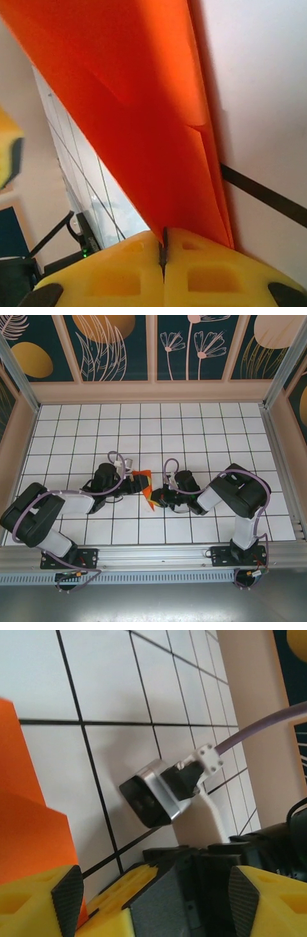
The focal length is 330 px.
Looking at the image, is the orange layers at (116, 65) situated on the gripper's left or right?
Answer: left
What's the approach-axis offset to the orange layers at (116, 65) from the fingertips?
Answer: 0.4 inches
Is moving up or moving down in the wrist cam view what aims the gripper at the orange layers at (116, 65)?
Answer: up
